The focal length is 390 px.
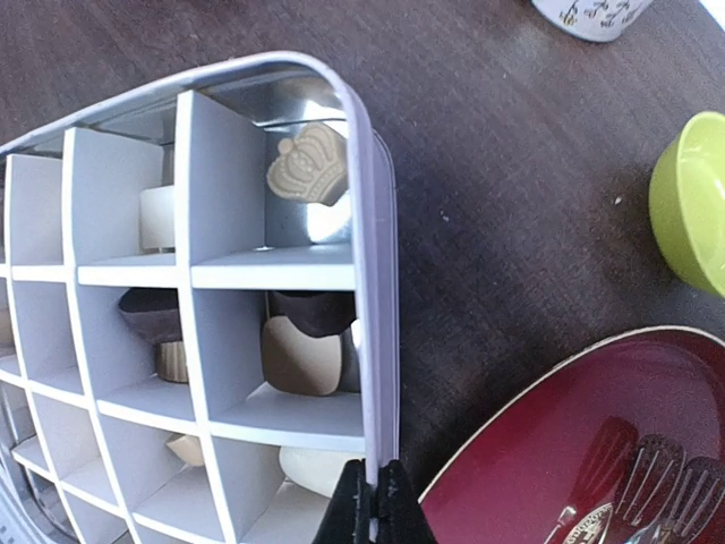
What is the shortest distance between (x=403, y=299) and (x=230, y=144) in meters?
0.115

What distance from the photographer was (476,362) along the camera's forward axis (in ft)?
0.625

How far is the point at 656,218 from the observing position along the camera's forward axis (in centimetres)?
17.6

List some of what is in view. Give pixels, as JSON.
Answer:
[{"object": "chocolate", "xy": [308, 164]}, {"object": "white gridded box", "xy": [369, 238]}]

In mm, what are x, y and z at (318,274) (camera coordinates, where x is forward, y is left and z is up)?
(84, 11, -1)

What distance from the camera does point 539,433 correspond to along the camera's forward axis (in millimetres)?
183

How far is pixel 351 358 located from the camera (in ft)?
0.444

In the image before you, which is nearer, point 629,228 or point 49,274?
point 49,274

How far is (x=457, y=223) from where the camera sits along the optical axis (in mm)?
196

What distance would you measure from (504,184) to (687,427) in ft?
0.689

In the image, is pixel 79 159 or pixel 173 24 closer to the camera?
pixel 79 159

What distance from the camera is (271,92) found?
0.100 metres

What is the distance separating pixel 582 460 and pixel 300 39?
30.4 centimetres

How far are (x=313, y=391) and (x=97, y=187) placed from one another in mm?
106

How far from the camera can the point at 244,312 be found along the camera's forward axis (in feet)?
0.402

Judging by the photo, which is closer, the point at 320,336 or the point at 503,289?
the point at 320,336

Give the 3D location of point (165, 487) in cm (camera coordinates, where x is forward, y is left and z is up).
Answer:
(13.1, 8.7, -9.4)

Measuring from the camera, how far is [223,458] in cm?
10.0
